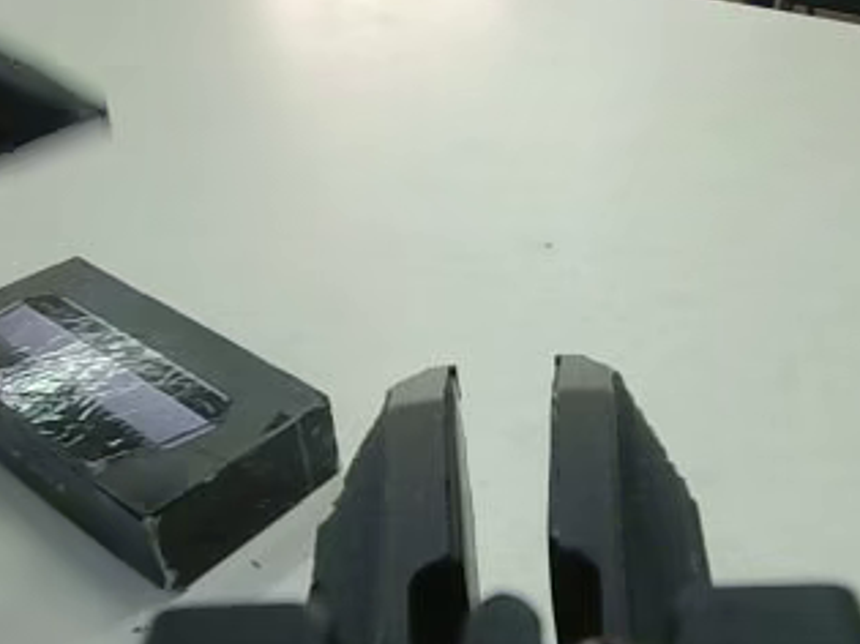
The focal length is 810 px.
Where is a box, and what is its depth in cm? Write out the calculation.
Position in the image: (156, 432)
Opposite edges: (45, 495), (185, 317)
Size in the image = √((185 - 45)² + (495 - 317)²) = 226 px
True size ≈ 6.1 cm
Distance = focal length × true size / size in the image = 810 × 6.1 / 226 = 21.9 cm
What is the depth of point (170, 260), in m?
0.310
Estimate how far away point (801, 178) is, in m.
0.372
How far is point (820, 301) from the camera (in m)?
0.292
